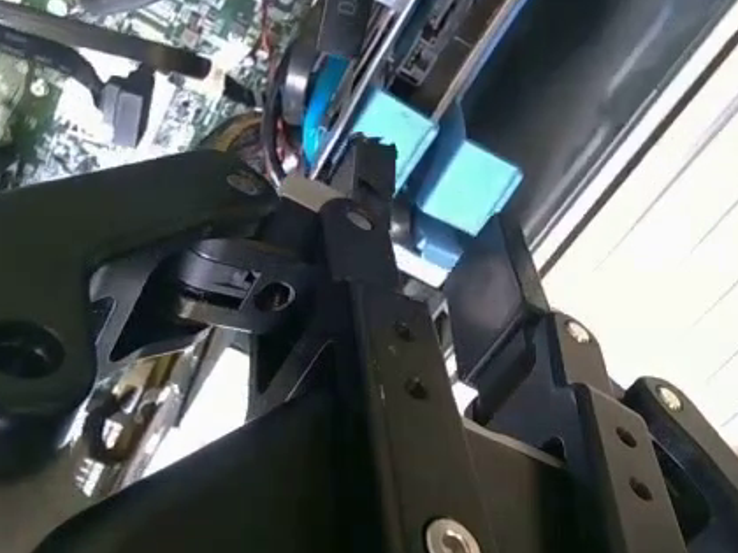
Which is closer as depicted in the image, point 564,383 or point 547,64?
point 564,383

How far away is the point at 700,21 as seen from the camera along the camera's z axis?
0.597 feet

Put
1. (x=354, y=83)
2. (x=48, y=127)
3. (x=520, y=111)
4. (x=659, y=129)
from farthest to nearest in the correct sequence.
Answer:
(x=48, y=127) > (x=520, y=111) > (x=354, y=83) > (x=659, y=129)

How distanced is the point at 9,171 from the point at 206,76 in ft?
0.593

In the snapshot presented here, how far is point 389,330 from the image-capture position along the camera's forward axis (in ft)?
0.290

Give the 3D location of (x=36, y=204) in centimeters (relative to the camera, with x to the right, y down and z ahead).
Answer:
(-3.9, -0.8, 8.2)

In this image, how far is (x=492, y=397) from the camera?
12.2 centimetres

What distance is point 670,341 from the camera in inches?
16.81

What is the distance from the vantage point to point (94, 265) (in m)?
0.078

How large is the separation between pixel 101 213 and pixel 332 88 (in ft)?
0.530

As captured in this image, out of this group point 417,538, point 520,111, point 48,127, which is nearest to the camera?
point 417,538

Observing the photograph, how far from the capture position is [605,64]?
226mm

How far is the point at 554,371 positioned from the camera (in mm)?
106

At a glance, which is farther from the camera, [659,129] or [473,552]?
[659,129]

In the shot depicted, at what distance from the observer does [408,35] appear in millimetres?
191

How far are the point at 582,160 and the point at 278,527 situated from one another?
17.3 centimetres

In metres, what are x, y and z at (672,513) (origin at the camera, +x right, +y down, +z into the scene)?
(0.036, 0.028, 0.082)

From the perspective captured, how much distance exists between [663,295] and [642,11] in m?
0.230

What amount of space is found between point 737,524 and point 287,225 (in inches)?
3.06

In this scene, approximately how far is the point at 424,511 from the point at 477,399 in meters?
0.061

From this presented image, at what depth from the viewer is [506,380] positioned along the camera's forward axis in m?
0.120

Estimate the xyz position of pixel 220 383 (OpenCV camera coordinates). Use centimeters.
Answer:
(-5.0, 3.6, 24.1)

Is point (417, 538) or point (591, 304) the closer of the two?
point (417, 538)
